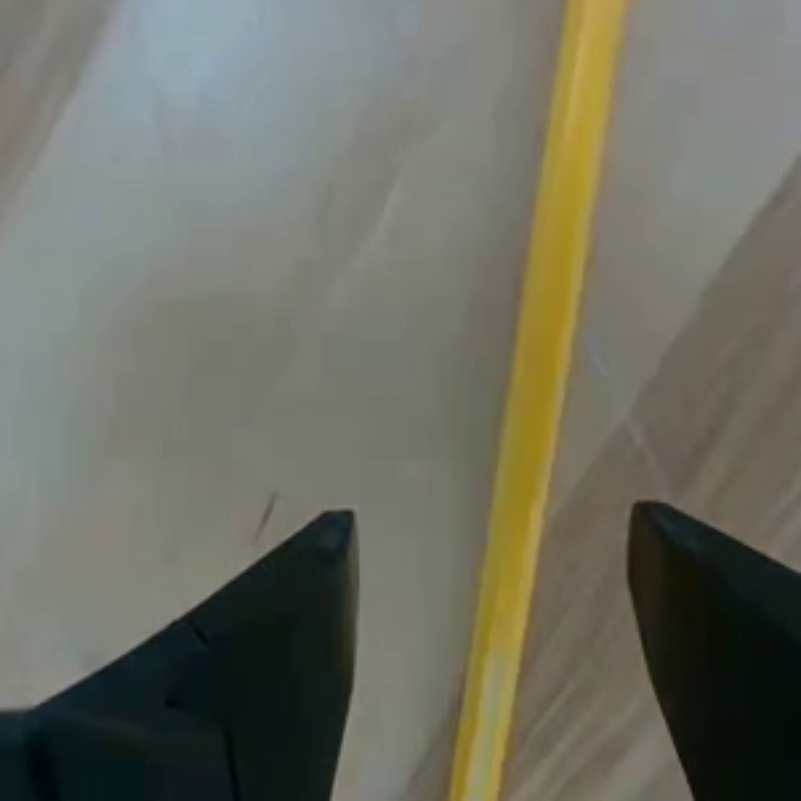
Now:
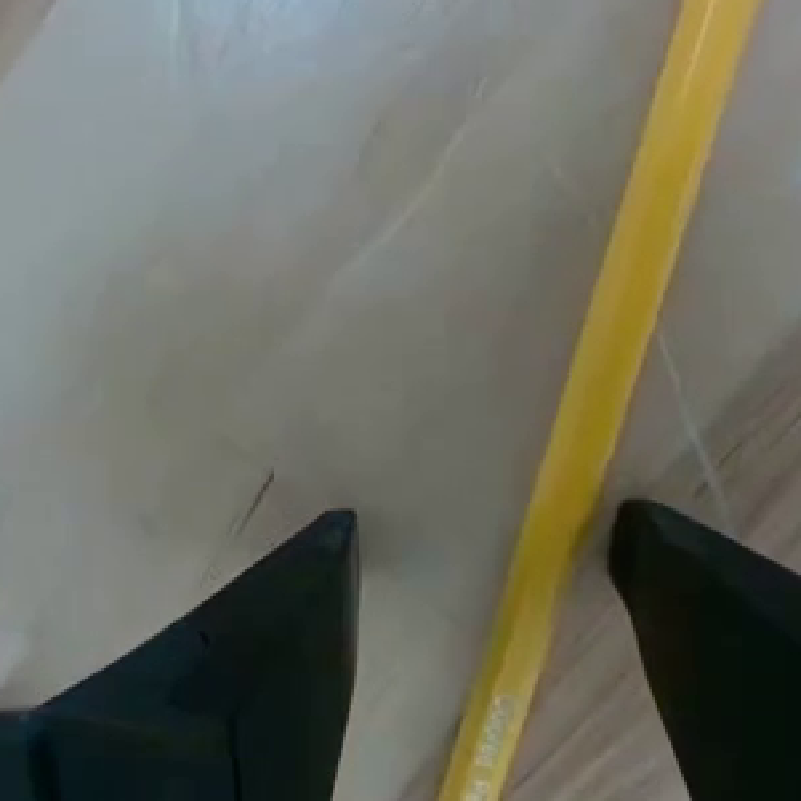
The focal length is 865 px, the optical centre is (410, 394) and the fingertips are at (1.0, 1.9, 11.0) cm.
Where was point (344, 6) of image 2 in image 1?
[289, 99]
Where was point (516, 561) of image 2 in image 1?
[489, 550]
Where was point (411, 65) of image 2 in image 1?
[347, 138]
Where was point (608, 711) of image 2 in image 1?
[582, 676]
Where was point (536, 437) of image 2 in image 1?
[492, 440]
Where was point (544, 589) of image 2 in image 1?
[515, 573]
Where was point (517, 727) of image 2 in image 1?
[510, 700]
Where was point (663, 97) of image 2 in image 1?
[553, 140]
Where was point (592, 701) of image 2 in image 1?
[567, 668]
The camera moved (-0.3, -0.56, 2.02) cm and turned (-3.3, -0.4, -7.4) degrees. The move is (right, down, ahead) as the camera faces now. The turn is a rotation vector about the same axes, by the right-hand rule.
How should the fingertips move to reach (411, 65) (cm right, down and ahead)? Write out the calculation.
Match in image 1: (347, 138)
Lens distortion: small
With the camera's turn undone = (347, 138) rotated by (3.3, 0.4, 7.4) degrees = (389, 77)
Parallax in x = 389 − 411 = -22 px
Pixels from centre = 389 − 410 = -21 px
Depth = (focal length × move right − pixels from centre × move ahead) / parallax = (865 × (-0.3) − (-21) × 2.02) / (-22) = (-259.5 − (-42.42)) / (-22) = -217.08 / (-22) = 9.9 cm
Right of the camera = (x − centre x) × depth / focal length = (411 − 410) × 9.9 / 865 = 0.0 cm
Down from the camera = (y − centre y) × depth / focal length = (65 − 394) × 9.9 / 865 = -3.8 cm
Offset = (right, down, depth) − fingertips = (0.0, -3.8, 9.9) − (1.0, 1.9, 11.0) = (-1.0, -5.7, -1.1) cm
Would closing now pinch that exact spot? no
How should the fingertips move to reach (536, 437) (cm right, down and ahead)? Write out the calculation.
Match in image 1: (492, 440)
Lens distortion: small
With the camera's turn undone = (492, 440) rotated by (3.3, 0.4, 7.4) degrees = (495, 401)
Parallax in x = 495 − 536 = -41 px
Pixels from centre = 495 − 410 = 85 px
Depth = (focal length × move right − pixels from centre × move ahead) / parallax = (865 × (-0.3) − 85 × 2.02) / (-41) = (-259.5 − 171.7) / (-41) = -431.2 / (-41) = 10.5 cm
Right of the camera = (x − centre x) × depth / focal length = (536 − 410) × 10.5 / 865 = 1.5 cm
Down from the camera = (y − centre y) × depth / focal length = (437 − 394) × 10.5 / 865 = 0.5 cm
Offset = (right, down, depth) − fingertips = (1.5, 0.5, 10.5) − (1.0, 1.9, 11.0) = (0.5, -1.4, -0.5) cm
Would closing now pinch that exact spot? maybe
